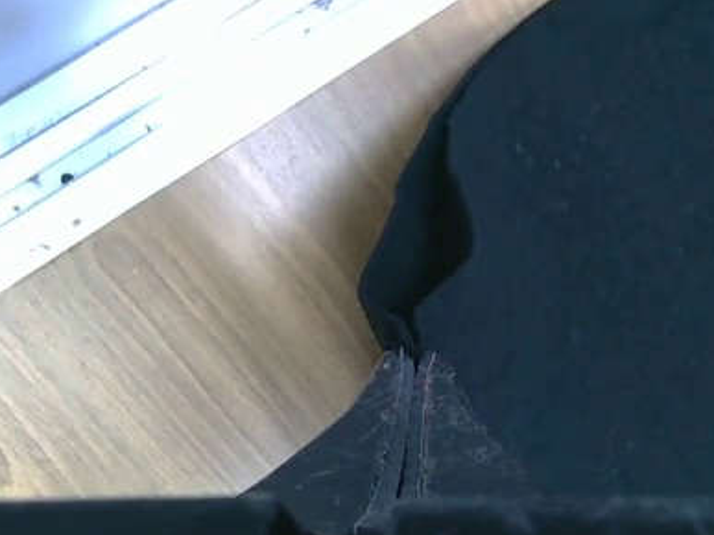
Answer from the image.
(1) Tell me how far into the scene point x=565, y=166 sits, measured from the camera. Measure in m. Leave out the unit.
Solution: 0.282
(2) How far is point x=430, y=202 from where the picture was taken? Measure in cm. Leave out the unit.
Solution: 26.8
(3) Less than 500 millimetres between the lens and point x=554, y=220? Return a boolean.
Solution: true
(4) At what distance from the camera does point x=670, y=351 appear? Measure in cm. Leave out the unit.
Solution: 29.8
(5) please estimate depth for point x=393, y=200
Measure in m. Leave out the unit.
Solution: 0.275
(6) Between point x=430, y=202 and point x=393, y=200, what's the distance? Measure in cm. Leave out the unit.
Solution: 1.5
